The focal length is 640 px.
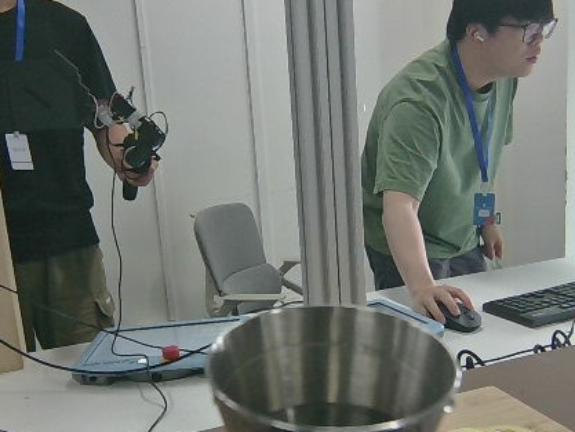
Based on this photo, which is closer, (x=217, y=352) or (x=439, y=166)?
(x=217, y=352)

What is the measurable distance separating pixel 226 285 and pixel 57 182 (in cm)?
74.6

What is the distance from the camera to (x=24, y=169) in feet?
4.994

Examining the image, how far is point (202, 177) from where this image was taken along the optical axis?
8.399 ft

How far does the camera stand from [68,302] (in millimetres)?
1563

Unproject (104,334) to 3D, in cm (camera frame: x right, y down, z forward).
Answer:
(-34.7, 22.4, 119.9)

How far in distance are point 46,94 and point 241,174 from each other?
1.515m

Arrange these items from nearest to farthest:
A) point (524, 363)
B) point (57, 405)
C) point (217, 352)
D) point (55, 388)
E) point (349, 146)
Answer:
point (217, 352) < point (349, 146) < point (524, 363) < point (57, 405) < point (55, 388)

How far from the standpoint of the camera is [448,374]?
6.99 inches

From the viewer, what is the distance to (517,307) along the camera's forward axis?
4.069 ft

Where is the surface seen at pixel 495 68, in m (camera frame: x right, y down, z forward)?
(0.459, -0.325, 1.438)

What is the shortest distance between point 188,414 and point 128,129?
2.601ft

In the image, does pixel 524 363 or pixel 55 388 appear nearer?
pixel 524 363

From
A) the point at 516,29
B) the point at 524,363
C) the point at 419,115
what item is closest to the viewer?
the point at 524,363

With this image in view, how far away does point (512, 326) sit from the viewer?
1.180 m

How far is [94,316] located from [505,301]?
0.983 m

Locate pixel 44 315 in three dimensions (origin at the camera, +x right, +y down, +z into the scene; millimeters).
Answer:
(-592, 242, 1547)

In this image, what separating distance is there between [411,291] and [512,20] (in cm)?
59.7

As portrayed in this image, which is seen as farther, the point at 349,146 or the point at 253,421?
the point at 349,146

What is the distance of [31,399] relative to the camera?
101.0 centimetres

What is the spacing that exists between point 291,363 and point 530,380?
589 millimetres

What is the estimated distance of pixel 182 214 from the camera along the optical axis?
8.367 ft

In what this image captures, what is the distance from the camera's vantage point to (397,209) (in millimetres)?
1402
